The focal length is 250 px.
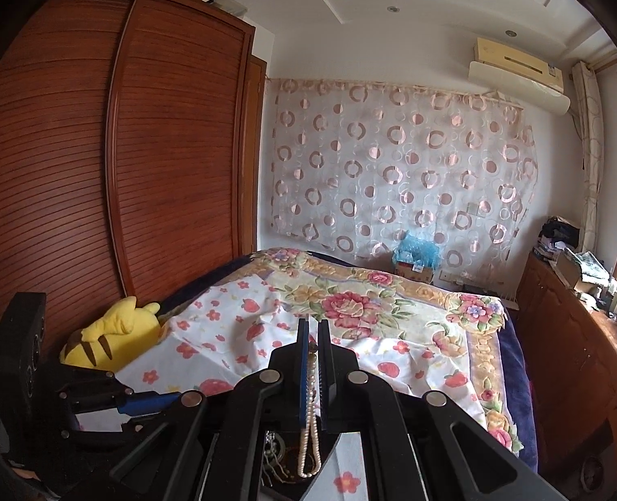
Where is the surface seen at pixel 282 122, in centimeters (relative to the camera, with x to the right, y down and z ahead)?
(-23.6, -115.5, 203.7)

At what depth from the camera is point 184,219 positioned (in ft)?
3.367

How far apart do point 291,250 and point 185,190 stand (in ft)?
2.517

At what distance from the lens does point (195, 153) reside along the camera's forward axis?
98.7 cm

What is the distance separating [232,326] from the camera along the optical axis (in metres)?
0.871

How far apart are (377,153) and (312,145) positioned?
551 mm

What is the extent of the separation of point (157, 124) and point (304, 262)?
1.058m

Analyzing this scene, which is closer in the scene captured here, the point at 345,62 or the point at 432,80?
the point at 432,80

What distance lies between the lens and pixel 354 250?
214.3 cm

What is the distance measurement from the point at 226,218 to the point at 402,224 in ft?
4.440

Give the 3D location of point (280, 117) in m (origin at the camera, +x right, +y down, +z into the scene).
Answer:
(-0.252, -1.209, 2.027)

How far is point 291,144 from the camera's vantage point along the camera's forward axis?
6.810 feet

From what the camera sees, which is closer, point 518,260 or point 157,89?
point 157,89

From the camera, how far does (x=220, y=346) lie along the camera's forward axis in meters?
0.749

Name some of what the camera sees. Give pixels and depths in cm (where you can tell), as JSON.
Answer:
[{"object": "jewelry box", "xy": [292, 493]}, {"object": "wooden wardrobe", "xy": [111, 174], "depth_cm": 63.3}, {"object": "pearl necklace", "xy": [310, 434]}]

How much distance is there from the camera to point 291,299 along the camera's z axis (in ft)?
3.766

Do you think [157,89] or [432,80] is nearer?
[157,89]

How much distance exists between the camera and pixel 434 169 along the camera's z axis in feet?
5.472
